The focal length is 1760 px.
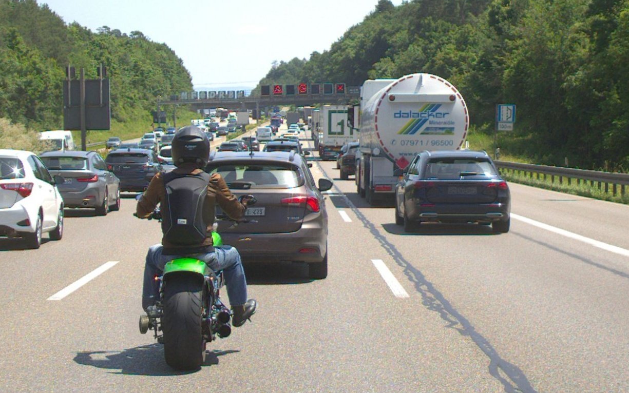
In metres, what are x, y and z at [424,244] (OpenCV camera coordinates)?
(1.70, 0.75, 27.31)

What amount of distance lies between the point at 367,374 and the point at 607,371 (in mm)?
1677

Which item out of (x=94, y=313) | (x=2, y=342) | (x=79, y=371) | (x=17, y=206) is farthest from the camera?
(x=17, y=206)

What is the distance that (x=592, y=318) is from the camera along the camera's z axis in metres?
15.9

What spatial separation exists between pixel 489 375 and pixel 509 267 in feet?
35.3

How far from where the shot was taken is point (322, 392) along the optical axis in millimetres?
10949

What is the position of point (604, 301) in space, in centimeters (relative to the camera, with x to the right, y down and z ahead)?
(288, 104, 1751)

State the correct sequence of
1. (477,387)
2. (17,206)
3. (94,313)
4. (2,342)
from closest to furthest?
1. (477,387)
2. (2,342)
3. (94,313)
4. (17,206)

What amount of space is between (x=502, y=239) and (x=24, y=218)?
792 cm

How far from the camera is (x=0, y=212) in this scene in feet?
83.9

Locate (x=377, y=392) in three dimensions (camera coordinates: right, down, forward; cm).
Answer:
(40, 123, 1110)

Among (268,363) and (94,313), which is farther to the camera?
(94,313)

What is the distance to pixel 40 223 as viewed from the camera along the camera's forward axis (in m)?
25.7

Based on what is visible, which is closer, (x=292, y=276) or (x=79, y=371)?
(x=79, y=371)

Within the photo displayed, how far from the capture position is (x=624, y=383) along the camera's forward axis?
1148 cm

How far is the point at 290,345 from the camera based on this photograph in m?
13.6

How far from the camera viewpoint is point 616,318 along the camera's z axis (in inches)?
623

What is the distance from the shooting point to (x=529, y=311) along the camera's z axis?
16472 millimetres

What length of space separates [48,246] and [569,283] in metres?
9.33

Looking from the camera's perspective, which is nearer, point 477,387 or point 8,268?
point 477,387

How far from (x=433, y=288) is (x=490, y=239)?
9766mm

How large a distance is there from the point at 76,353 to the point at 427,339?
2844 mm

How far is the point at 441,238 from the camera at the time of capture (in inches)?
1152
